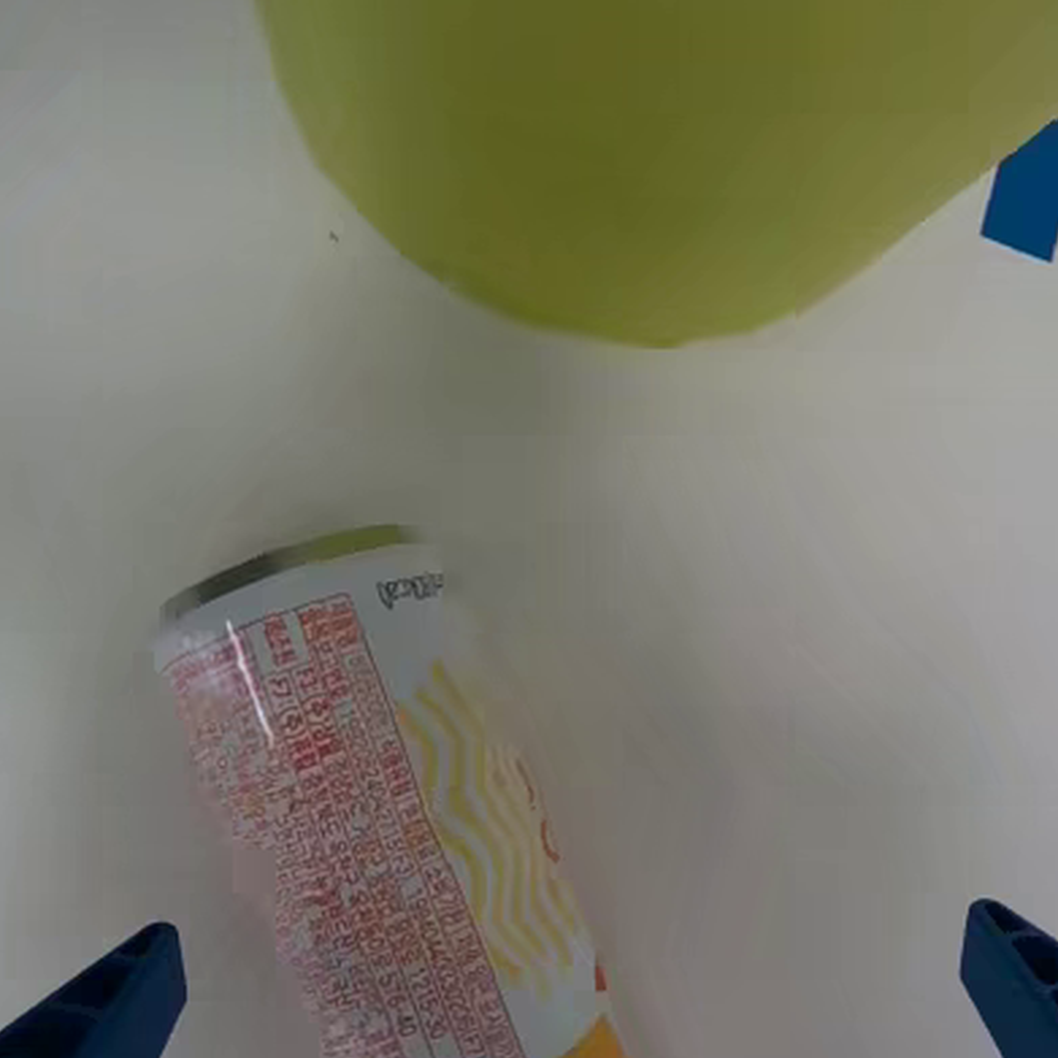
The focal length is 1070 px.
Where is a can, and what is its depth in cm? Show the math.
Position in the image: (428, 999)
Opposite edges: (312, 1017), (582, 918)
Size in pixels = √((582 − 312)² + (1017 − 918)²) = 288 px
Actual size ≈ 4.5 cm
Distance = focal length × actual size ÷ size in pixels = 1070 × 4.5 ÷ 288 = 16.7 cm
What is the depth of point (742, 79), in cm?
13.3
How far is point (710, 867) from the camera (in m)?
0.218
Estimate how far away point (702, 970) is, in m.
0.215
